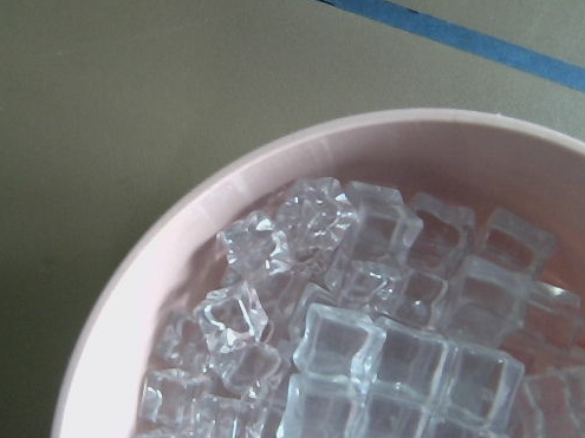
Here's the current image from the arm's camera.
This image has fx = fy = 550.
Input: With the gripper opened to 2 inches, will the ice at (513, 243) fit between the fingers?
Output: Yes.
